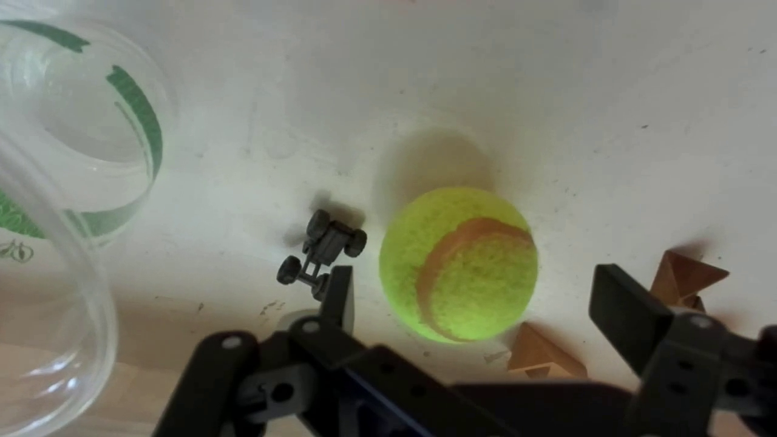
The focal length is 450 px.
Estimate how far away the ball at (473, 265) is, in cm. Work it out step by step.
Real size ≈ 5.8 cm
Opposite edges: (379, 265), (537, 265)
Size in the image = 537 − 379 = 158 px
Distance = focal length × real size / size in the image = 450 × 5.8 / 158 = 16.5 cm
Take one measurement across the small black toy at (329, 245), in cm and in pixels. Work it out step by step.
Real size ≈ 3.3 cm
Opposite edges: (306, 283), (343, 223)
Size in the image = √((343 − 306)² + (283 − 223)²) = 70 px
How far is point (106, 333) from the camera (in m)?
0.085
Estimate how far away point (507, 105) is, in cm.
17.9
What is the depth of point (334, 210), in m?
0.199
